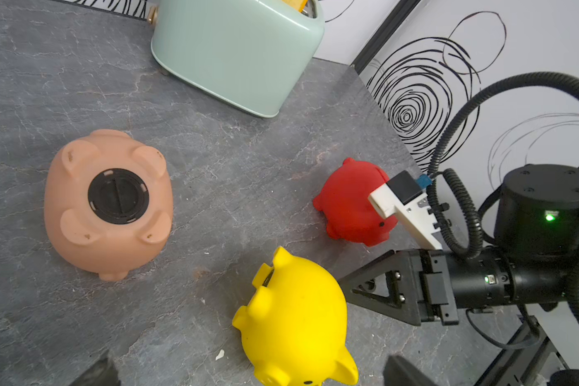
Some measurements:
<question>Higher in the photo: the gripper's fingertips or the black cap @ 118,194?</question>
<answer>The black cap @ 118,194.</answer>
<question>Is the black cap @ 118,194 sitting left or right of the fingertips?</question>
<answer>Left.</answer>
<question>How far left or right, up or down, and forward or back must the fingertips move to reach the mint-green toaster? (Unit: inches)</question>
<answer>0.8 inches to the left, then 4.3 inches up, then 14.8 inches forward.</answer>
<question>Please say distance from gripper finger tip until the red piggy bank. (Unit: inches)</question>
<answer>13.0 inches.</answer>
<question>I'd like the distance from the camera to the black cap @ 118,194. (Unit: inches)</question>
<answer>8.7 inches.</answer>
